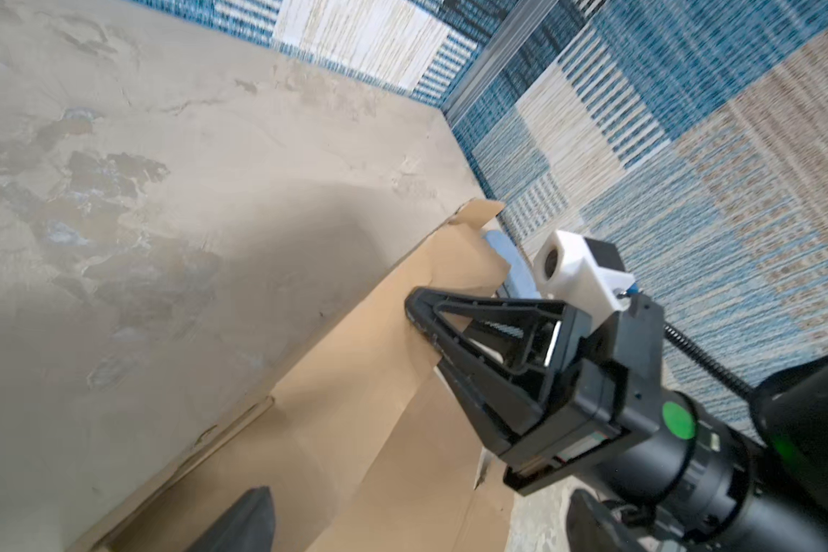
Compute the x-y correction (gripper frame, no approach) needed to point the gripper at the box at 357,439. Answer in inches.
left 0.9, down 1.0
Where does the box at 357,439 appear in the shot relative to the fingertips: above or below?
Above.
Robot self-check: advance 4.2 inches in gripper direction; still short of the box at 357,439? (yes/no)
No.
